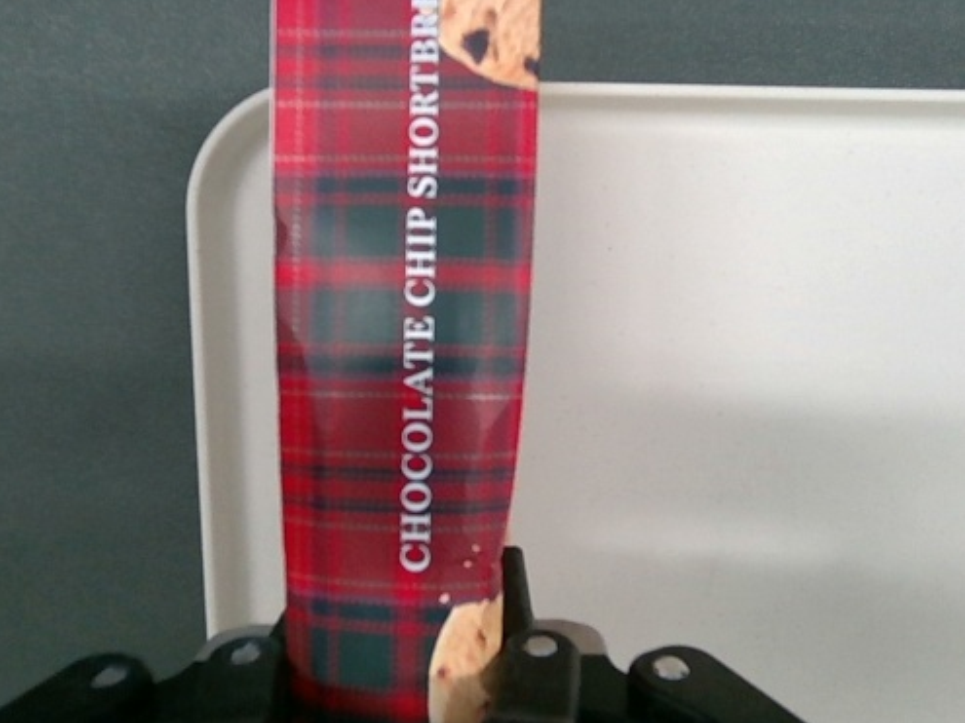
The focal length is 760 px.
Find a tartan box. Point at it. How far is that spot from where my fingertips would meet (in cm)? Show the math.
Where the fingertips would meet: at (409, 577), depth ≈ 16.3 cm
Tartan box: at (406, 106), depth ≈ 9.8 cm
Forward = object depth − fingertip depth = 9.8 − 16.3 = -6.5 cm
Right of the fingertips ≈ 0.4 cm
Down from the fingertips ≈ -8.2 cm
Total distance = √(forward² + right² + down²) = √((-6.5)² + 0.4² + (-8.2)²) = 10.5 cm
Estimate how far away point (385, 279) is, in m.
0.101
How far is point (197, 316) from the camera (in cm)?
20.2
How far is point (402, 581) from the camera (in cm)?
10.7
